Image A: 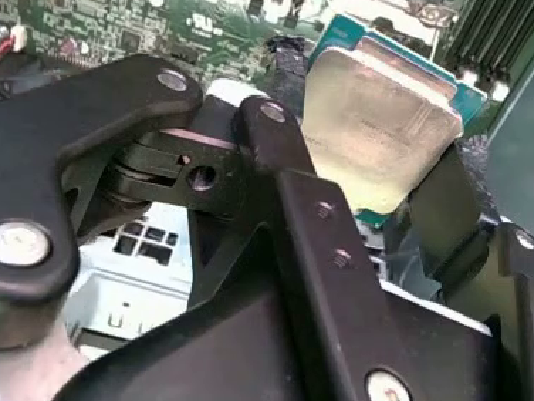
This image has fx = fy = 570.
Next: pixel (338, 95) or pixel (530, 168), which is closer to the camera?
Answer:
pixel (338, 95)
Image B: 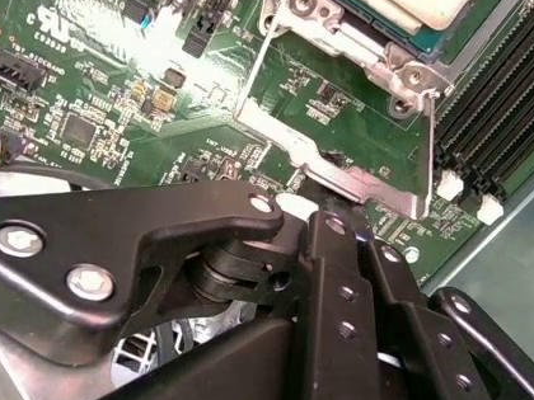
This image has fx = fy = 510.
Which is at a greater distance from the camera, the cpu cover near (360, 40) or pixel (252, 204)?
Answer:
cpu cover near (360, 40)
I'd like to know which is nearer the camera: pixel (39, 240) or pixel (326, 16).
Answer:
pixel (39, 240)
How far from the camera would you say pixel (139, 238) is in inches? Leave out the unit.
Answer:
3.4
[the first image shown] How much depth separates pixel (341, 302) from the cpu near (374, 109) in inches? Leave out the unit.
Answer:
2.7
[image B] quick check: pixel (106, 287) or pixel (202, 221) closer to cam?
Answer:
pixel (106, 287)
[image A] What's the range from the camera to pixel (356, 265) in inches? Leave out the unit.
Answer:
3.1
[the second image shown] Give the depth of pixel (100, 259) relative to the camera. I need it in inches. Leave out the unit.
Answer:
3.0
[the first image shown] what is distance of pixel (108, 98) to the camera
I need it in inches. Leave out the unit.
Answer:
3.6
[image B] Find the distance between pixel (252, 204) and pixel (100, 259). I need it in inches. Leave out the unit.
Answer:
1.9
